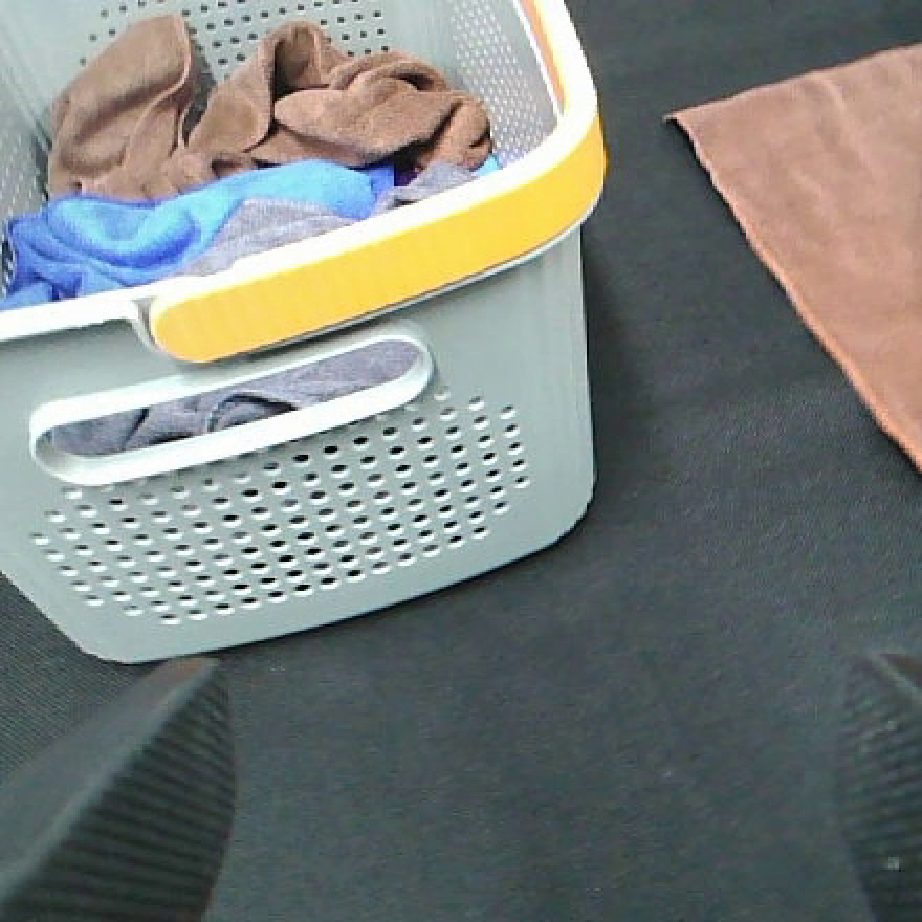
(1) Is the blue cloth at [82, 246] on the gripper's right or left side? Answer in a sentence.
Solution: Aligning the TCP with the blue cloth at [82, 246] requires a shift to the left.
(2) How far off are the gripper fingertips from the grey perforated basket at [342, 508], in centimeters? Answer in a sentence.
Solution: The Euclidean distance from the gripper fingertips to the grey perforated basket at [342, 508] is 25.5 centimeters.
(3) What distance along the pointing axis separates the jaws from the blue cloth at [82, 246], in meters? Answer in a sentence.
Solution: Looking down the gripper's axis, the fingertips are behind the blue cloth at [82, 246] by 0.377 meters.
